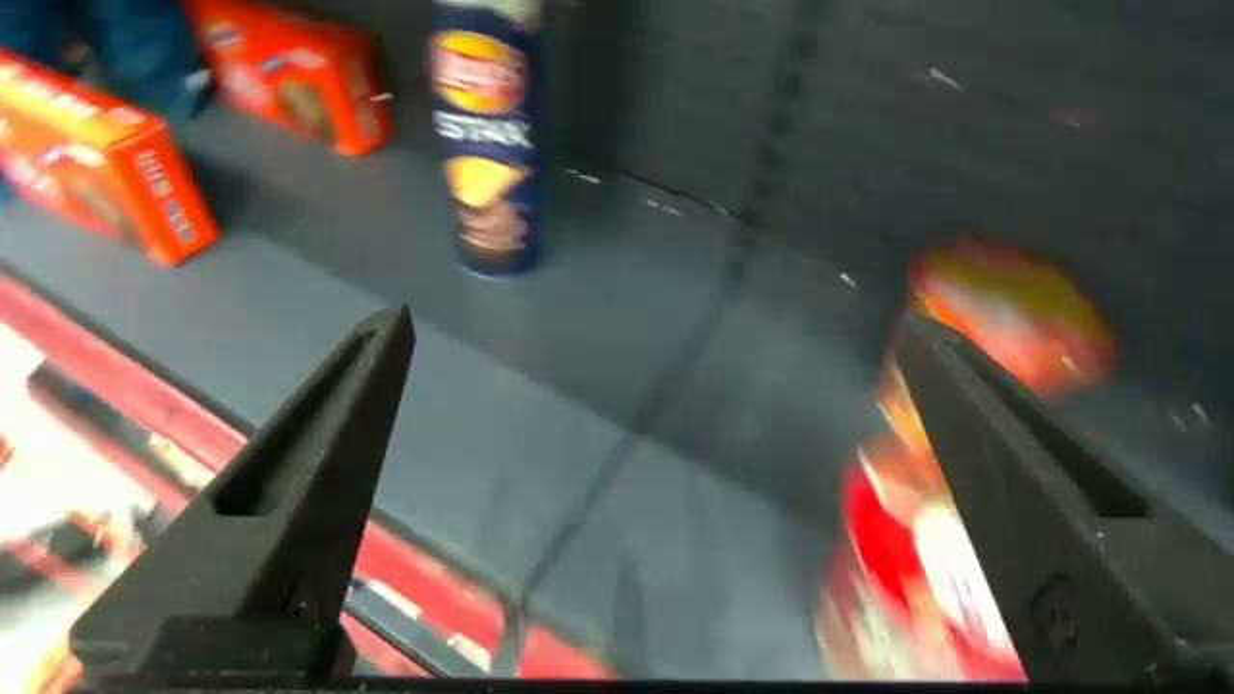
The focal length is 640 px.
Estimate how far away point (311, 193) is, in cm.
52.5
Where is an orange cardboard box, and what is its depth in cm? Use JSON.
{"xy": [91, 162], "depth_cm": 41.3}
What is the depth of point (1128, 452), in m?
0.423
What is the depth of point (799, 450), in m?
0.403
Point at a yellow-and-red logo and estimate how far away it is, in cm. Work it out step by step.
Pixel: (477, 64)
Edge pixels: (434, 72), (525, 72)
Apparent size = 525 - 434 = 91 px
Actual size ≈ 5.1 cm
Distance from the camera = focal length × actual size / apparent size = 640 × 5.1 / 91 = 35.9 cm
